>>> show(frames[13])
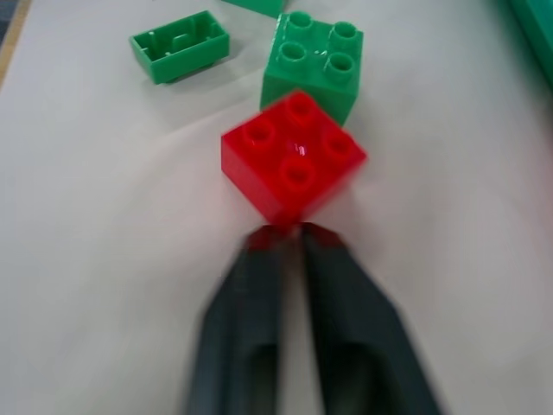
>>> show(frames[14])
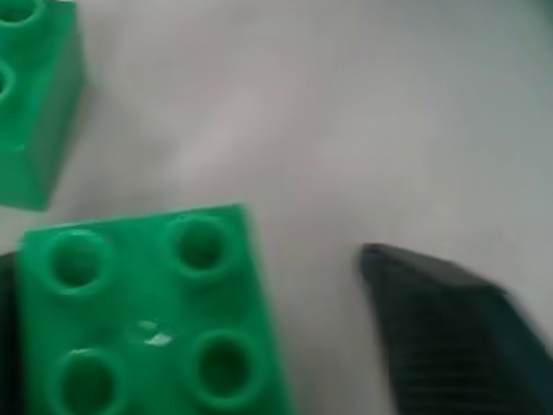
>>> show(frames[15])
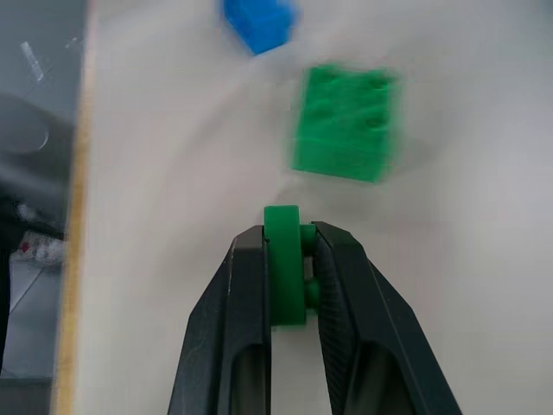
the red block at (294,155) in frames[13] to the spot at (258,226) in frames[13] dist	0.029 meters.
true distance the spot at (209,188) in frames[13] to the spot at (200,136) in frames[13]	0.023 meters.
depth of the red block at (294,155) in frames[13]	0.092 meters.
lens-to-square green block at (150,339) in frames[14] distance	0.082 meters.
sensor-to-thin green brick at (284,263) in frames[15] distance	0.086 meters.
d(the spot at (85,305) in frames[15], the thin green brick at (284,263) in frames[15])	0.069 meters.
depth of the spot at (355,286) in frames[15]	0.067 meters.
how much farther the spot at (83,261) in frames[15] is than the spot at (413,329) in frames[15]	0.052 meters.
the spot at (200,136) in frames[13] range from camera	0.125 meters.
